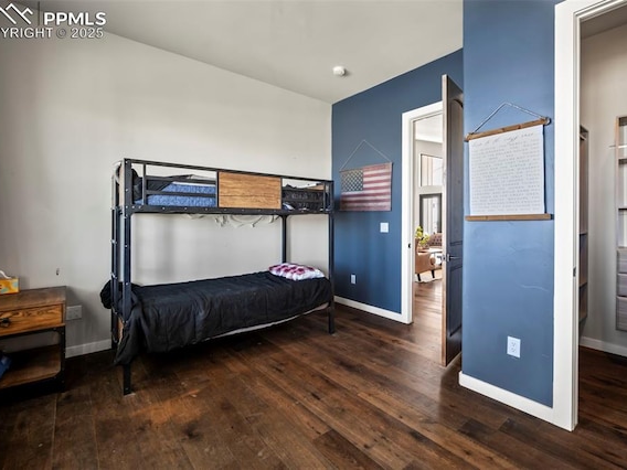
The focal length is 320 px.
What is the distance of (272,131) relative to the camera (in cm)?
390

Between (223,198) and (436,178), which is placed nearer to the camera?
(223,198)

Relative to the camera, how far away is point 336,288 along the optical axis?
14.8ft

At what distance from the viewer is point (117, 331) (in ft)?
8.59

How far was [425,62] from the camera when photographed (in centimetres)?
326

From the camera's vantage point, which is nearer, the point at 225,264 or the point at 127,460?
the point at 127,460

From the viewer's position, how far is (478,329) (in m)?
2.12

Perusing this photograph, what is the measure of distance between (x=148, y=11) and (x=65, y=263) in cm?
212

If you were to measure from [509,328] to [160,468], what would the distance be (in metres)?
2.05

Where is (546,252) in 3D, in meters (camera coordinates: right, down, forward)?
(1.33, 0.10, 1.78)

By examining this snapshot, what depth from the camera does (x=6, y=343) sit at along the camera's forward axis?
2.44 m

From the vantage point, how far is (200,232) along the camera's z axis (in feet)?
11.1

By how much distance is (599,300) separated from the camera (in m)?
2.77

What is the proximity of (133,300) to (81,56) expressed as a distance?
2106mm

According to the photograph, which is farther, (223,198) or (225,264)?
(225,264)

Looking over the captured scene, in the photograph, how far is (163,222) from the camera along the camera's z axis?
3148 millimetres

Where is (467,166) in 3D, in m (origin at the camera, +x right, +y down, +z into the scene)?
(1.05, -0.47, 2.14)

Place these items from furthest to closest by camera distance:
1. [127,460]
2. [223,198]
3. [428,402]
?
1. [223,198]
2. [428,402]
3. [127,460]

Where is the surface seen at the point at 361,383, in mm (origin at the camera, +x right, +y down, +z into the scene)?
(341, 1051, 2252)

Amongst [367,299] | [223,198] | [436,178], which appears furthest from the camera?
[436,178]

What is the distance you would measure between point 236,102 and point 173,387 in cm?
289

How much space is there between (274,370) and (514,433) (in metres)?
1.60

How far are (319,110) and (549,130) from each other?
3.10 m
